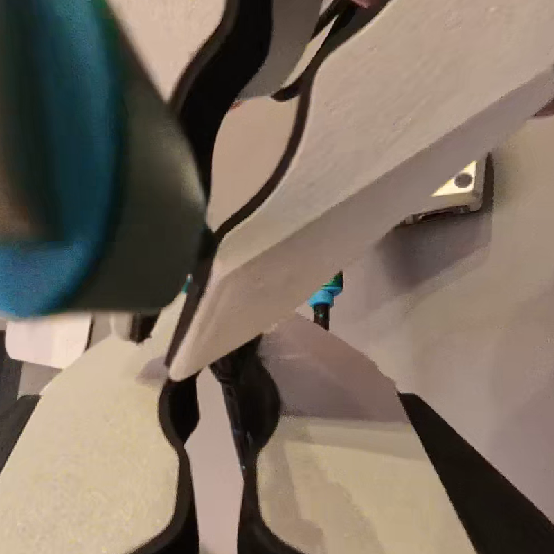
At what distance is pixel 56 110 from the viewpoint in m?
0.04

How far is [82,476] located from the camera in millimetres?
73

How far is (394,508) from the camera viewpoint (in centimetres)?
7.3

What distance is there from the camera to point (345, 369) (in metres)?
0.10

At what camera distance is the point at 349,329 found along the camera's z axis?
0.29m

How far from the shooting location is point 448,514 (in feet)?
0.24

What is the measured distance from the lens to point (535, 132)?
26.1 centimetres

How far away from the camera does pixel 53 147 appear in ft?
0.13
